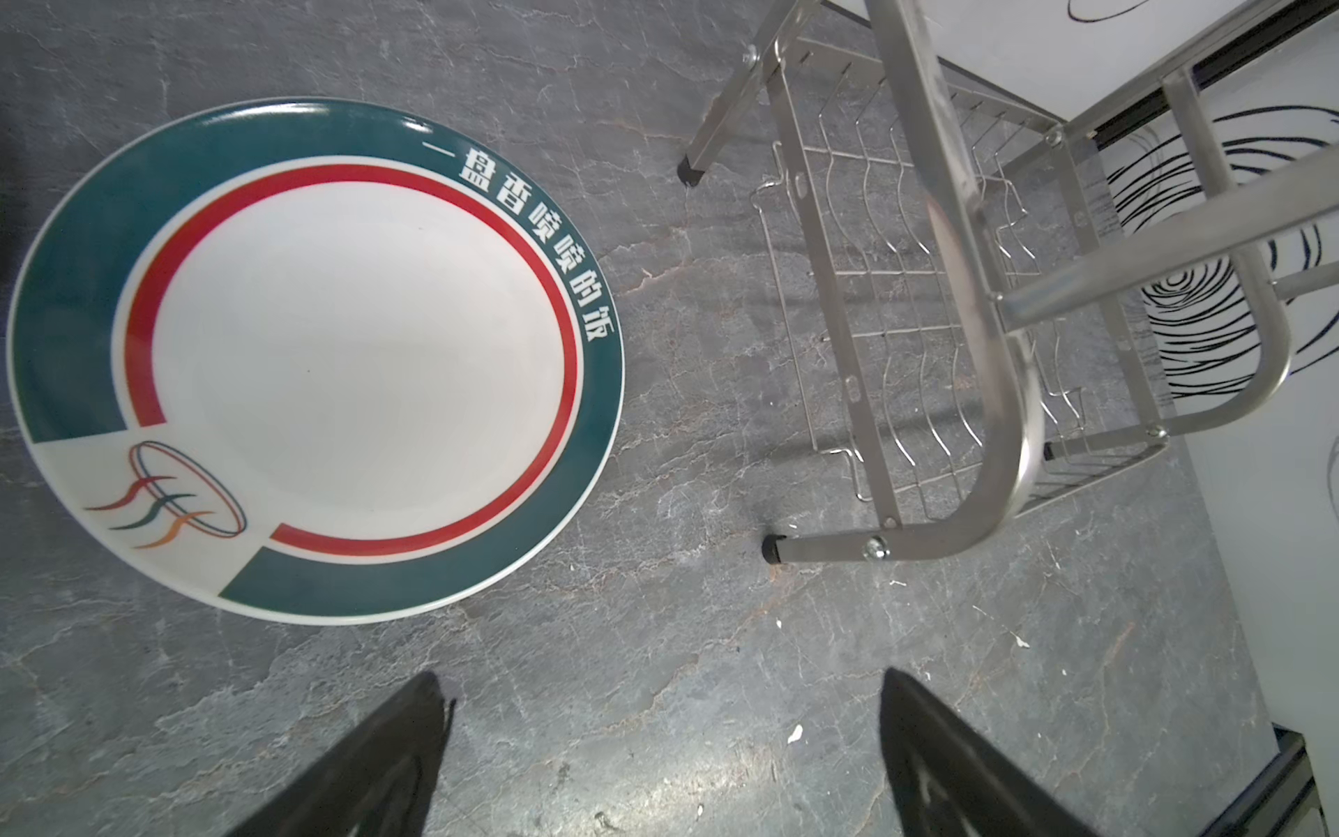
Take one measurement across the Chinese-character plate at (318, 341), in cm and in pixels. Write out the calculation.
Real span ≈ 19.5 cm
Opposite edges: (304, 99), (327, 623)
Apparent span = √((327 - 304)² + (623 - 99)²) = 525 px
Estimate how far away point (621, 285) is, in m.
0.267
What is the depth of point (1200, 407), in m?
0.592
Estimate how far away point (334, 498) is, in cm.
18.5
